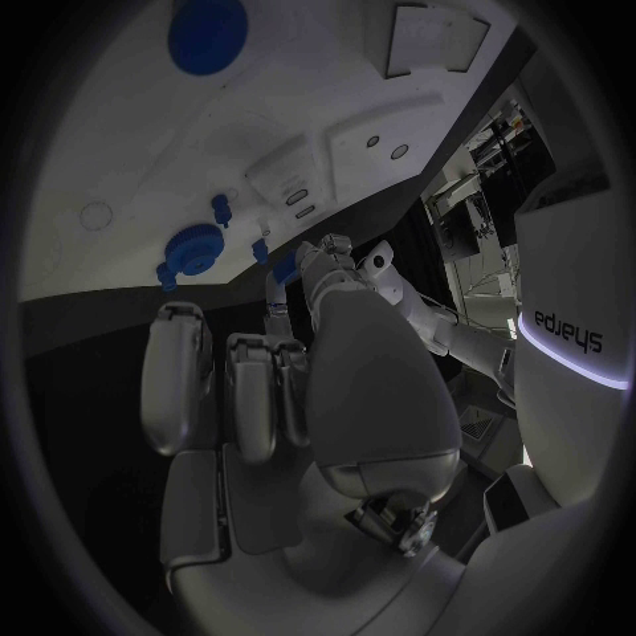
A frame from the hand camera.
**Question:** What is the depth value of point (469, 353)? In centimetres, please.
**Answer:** 36.7 cm

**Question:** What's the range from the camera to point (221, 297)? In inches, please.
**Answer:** 15.1 in

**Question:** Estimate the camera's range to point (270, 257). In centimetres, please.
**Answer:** 32.1 cm

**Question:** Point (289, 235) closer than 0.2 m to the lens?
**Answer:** no

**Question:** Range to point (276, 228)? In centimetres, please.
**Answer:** 22.7 cm

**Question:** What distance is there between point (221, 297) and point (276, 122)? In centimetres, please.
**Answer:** 35.9 cm

